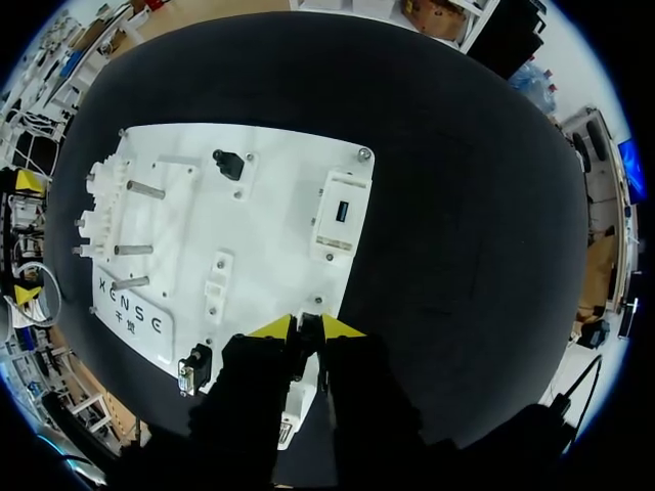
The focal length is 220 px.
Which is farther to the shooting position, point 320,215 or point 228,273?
point 228,273

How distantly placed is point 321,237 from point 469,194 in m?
0.141

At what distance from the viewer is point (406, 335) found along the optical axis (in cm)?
15.6

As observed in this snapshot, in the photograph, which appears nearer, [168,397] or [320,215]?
[320,215]

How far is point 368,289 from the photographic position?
0.520ft

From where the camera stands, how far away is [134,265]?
0.155 metres

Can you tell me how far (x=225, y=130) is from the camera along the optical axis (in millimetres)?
159

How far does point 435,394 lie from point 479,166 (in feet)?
0.758

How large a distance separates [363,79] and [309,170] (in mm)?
115

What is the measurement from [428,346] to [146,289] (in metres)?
0.265

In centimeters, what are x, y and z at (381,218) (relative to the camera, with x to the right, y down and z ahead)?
(4.9, -1.6, 15.9)

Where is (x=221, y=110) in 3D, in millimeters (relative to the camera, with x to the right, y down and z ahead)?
(-91, -124, 167)

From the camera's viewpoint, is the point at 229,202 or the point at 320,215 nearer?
the point at 320,215

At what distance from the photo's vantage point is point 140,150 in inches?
6.43

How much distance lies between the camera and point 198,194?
15.8cm

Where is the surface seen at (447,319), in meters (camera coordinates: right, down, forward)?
(0.115, 0.070, 0.155)

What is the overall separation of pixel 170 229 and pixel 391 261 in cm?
18.3

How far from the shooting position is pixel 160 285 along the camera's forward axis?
6.05 inches

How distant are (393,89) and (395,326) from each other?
214 mm

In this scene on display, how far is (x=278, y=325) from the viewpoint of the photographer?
9.1 centimetres

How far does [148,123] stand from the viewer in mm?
172
